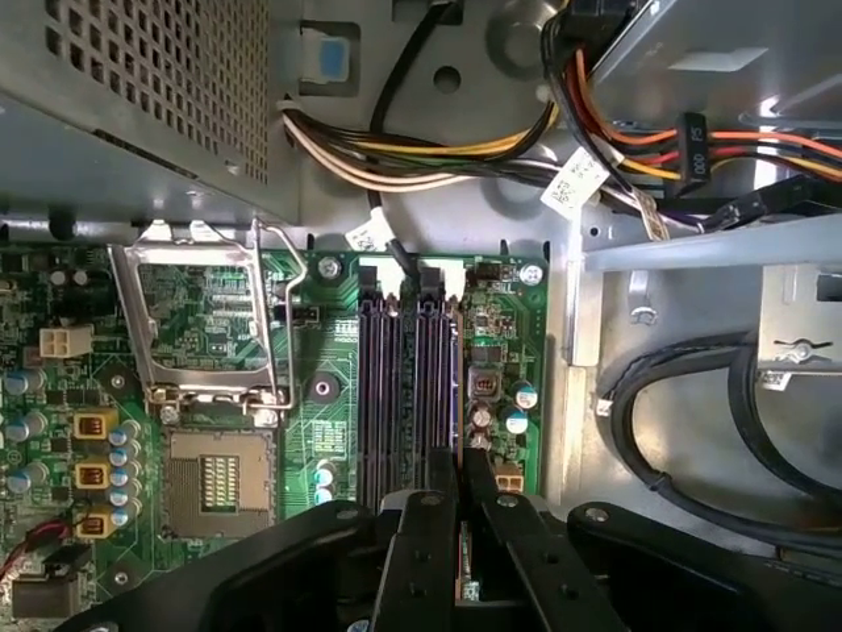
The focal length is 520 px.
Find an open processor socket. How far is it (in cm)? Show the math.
Pixel: (217, 482)
Edge pixels: (165, 484), (274, 484)
Apparent size = 274 − 165 = 109 px
Real size ≈ 4.0 cm
Distance from the camera = focal length × real size / apparent size = 520 × 4.0 / 109 = 19.1 cm
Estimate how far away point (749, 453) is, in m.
0.211
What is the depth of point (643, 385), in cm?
19.8
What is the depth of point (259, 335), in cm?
17.5
